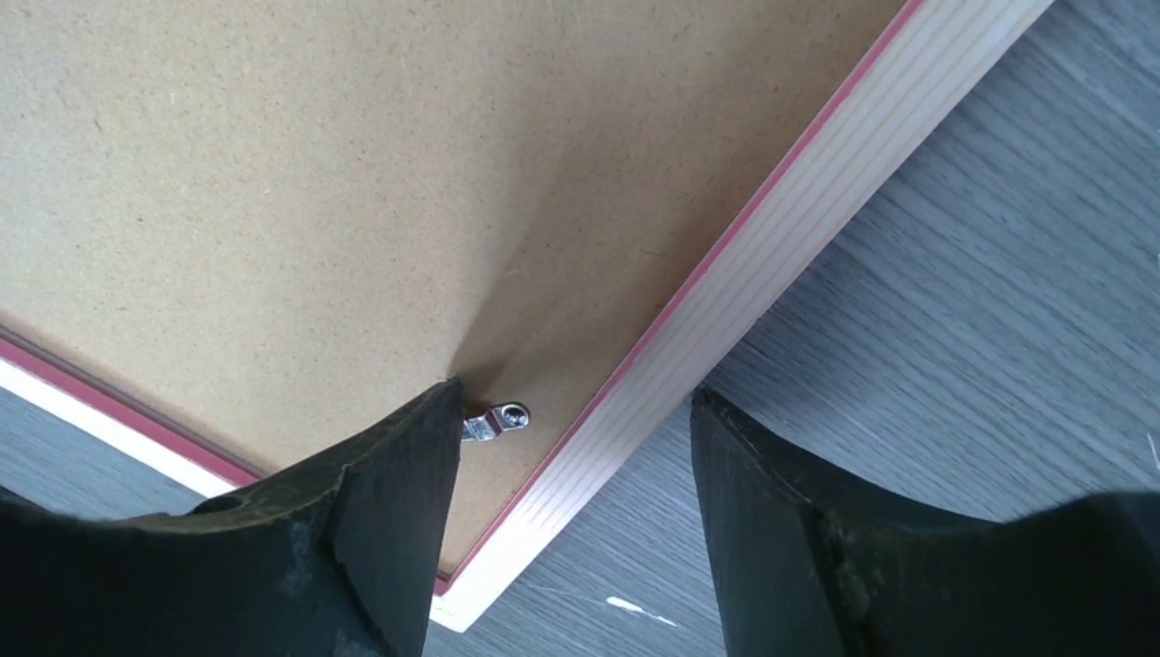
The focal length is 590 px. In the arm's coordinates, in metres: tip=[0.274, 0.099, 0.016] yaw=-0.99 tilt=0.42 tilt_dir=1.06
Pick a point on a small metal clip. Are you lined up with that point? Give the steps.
Small metal clip: pixel (505, 418)
Spot straight below the gripper: (571, 397)
Gap right in the picture ≈ -0.016 m
Gap up in the picture ≈ -0.006 m
Picture right, in the arm's axes = (cos(yaw), sin(yaw)) = (cos(-0.99), sin(-0.99)) = (0.549, -0.836)
Picture up, in the arm's axes = (-sin(yaw), cos(yaw)) = (0.836, 0.549)
Move = gap right × picture right + gap up × picture up = -0.016 × (0.549, -0.836) + (-0.006) × (0.836, 0.549) = (-0.014, 0.010) m
New position = tip + move = (0.274, 0.099) + (-0.014, 0.010) = (0.260, 0.109) m
Distance to move = √((-0.014)² + 0.010²) = 0.017 m
Lined up (within 0.02 m)? 0.017 < 0.02, so yes
